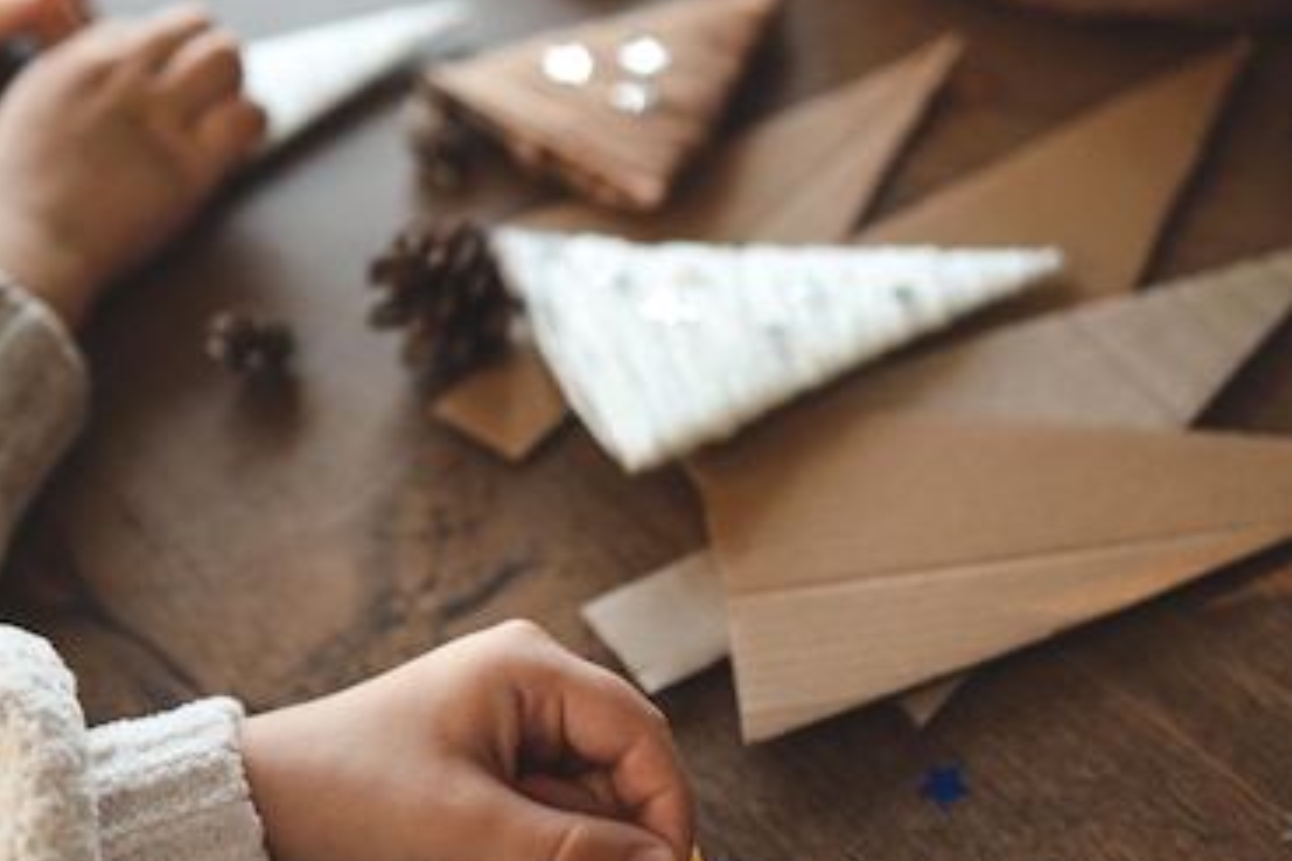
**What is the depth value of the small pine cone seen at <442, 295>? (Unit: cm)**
The depth is 79.6 centimeters.

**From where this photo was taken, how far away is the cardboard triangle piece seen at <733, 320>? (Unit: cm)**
78.0 centimeters, roughly.

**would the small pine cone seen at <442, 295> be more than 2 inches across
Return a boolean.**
False

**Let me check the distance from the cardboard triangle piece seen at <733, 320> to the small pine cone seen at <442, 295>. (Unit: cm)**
Straight line: 7.6 centimeters.

